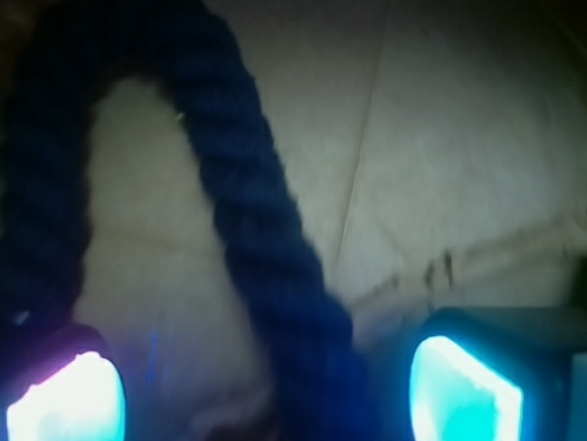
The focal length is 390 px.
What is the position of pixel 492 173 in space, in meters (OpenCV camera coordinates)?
(0.050, -0.012, 0.102)

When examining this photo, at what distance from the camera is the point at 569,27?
3.96 inches

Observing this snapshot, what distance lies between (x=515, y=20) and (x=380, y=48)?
3.6 cm

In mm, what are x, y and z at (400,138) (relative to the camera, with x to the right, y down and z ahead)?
(28, -22, 106)

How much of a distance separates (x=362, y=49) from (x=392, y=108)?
0.061ft

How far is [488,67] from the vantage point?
0.339 feet

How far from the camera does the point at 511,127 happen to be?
0.102 metres

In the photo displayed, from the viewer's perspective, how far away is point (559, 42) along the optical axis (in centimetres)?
10.2

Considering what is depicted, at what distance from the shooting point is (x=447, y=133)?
104mm

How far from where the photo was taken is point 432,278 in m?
0.101

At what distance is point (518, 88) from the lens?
0.102m

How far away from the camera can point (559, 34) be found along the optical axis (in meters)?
0.101

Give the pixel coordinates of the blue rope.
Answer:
(252, 218)

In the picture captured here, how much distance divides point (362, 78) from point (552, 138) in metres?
0.051
